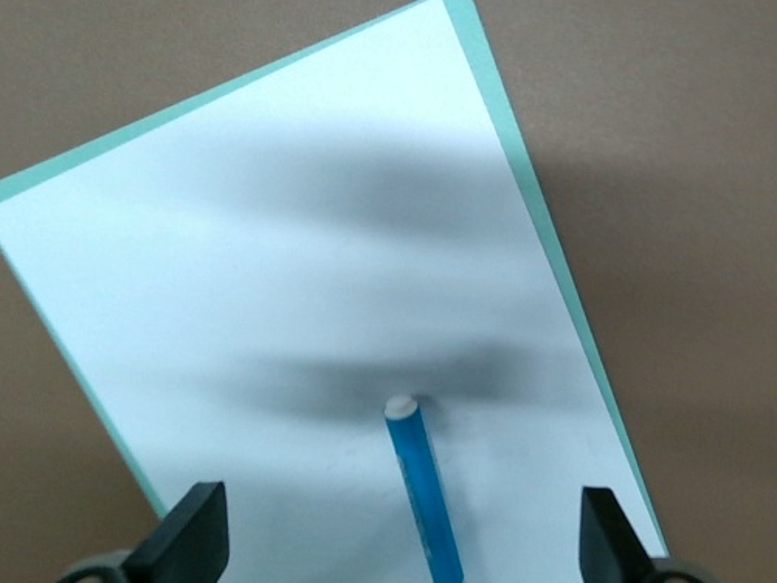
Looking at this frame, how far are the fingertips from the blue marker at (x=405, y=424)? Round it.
4 in
